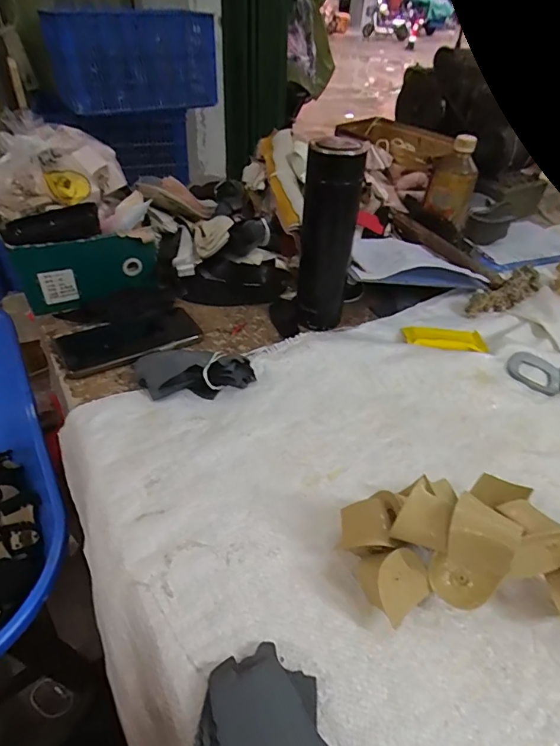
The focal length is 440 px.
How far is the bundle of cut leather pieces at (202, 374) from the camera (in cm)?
47.8
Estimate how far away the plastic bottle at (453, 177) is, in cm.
72.5
